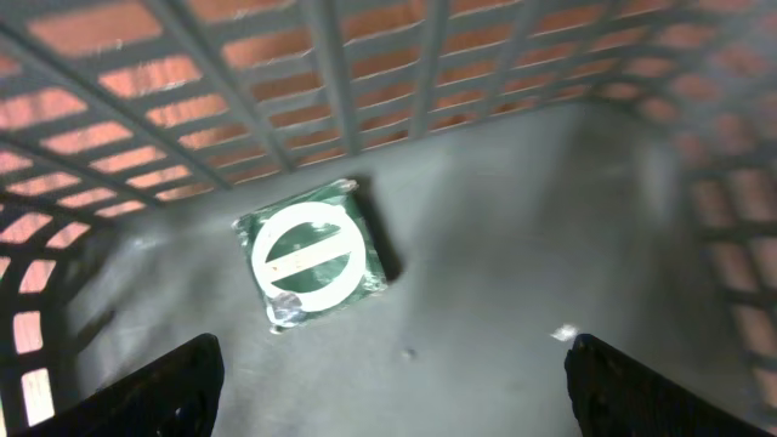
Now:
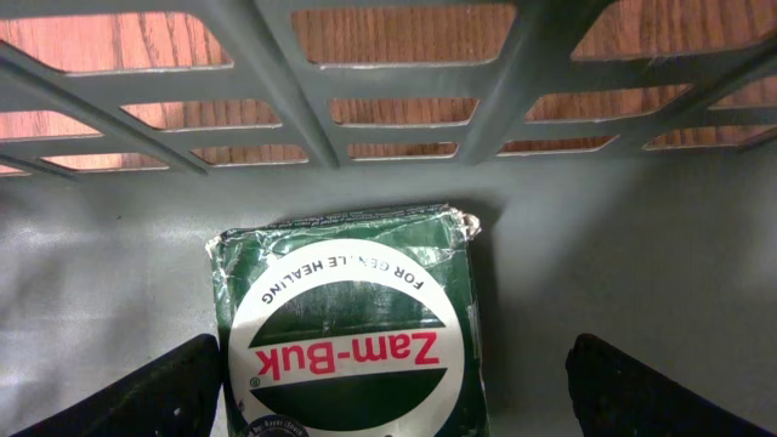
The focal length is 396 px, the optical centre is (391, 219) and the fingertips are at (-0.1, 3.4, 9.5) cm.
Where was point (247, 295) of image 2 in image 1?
[256, 240]
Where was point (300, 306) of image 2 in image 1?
[283, 240]
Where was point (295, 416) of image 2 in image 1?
[292, 290]
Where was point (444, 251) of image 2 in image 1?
[341, 197]
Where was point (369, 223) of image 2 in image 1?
[306, 194]
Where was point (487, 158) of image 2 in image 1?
[359, 152]
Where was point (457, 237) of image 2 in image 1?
[345, 189]
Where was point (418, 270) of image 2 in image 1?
[331, 208]
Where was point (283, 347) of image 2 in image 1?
[280, 260]
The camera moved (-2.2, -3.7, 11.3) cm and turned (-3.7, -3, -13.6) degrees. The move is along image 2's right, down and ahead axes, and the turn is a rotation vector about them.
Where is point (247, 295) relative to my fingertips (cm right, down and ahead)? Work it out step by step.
In image 1: (256, 240)
Lens distortion: small
Corrected for the turn = (256, 240) rotated by (3.7, 3, 13.6) degrees = (280, 185)
Disparity in y = 185 - 295 = -110 px
Pixels from centre = 185 - 219 = -34 px
Depth = (focal length * move down - pixels from centre * move ahead) / disparity = (396 * (-3.7) - (-34) * 11.3) / (-110) = (-1465.2 - (-384.2)) / (-110) = -1081 / (-110) = 9.8 cm
Right of the camera = (x - centre x) * depth / focal length = (247 - 391) * 9.8 / 396 = -3.6 cm
Down from the camera = (y - centre y) * depth / focal length = (295 - 219) * 9.8 / 396 = 1.9 cm
Offset = (right, down, depth) - fingertips = (-3.6, 1.9, 9.8) - (-0.1, 3.4, 9.5) = (-3.5, -1.5, 0.3) cm
Between the fingers? maybe
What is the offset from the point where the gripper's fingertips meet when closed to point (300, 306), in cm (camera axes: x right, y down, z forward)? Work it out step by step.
In image 1: (283, 240)
Lens distortion: small
Corrected for the turn = (283, 240) rotated by (3.7, 3, 13.6) degrees = (306, 191)
Disparity in y = 191 - 306 = -115 px
Pixels from centre = 191 - 219 = -28 px
Depth = (focal length * move down - pixels from centre * move ahead) / disparity = (396 * (-3.7) - (-28) * 11.3) / (-115) = (-1465.2 - (-316.4)) / (-115) = -1148.8 / (-115) = 10.0 cm
Right of the camera = (x - centre x) * depth / focal length = (300 - 391) * 10.0 / 396 = -2.3 cm
Down from the camera = (y - centre y) * depth / focal length = (306 - 219) * 10.0 / 396 = 2.2 cm
Offset = (right, down, depth) - fingertips = (-2.3, 2.2, 10.0) - (-0.1, 3.4, 9.5) = (-2.2, -1.2, 0.5) cm
Between the fingers? maybe
